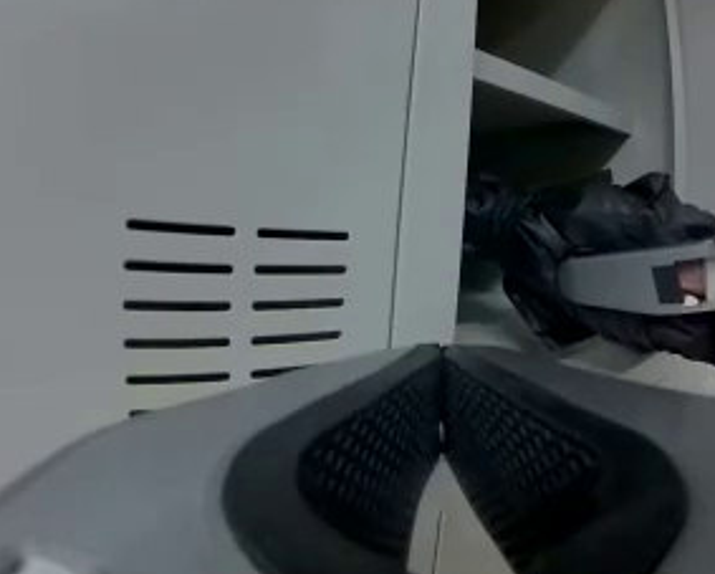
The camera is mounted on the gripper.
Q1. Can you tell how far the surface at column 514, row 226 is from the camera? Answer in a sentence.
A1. The range from the camera to the surface at column 514, row 226 is 0.229 m.

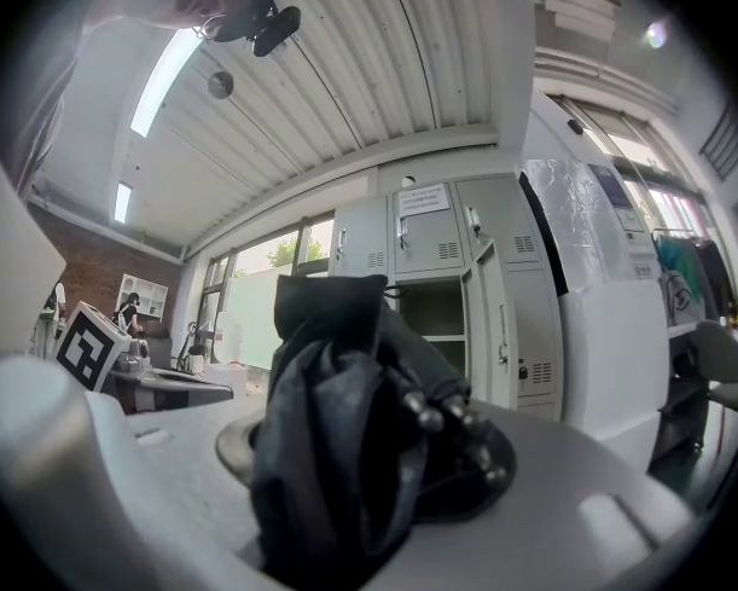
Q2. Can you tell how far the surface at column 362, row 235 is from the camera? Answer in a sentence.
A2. The range from the camera to the surface at column 362, row 235 is 0.825 m.

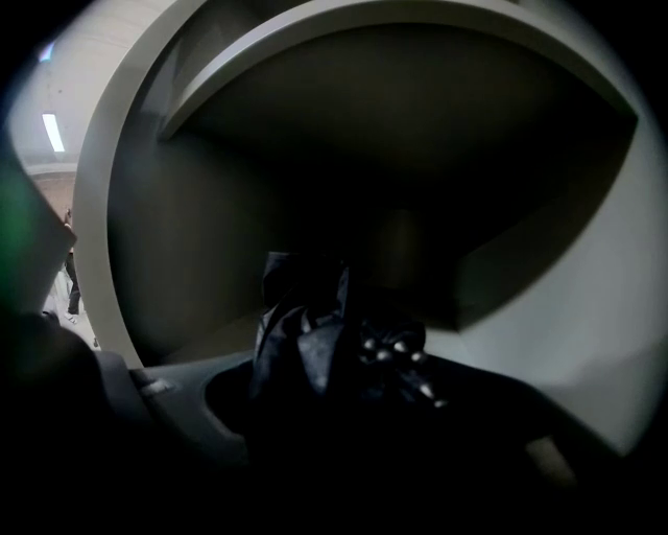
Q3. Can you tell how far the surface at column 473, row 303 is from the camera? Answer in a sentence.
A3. The range from the camera to the surface at column 473, row 303 is 0.162 m.

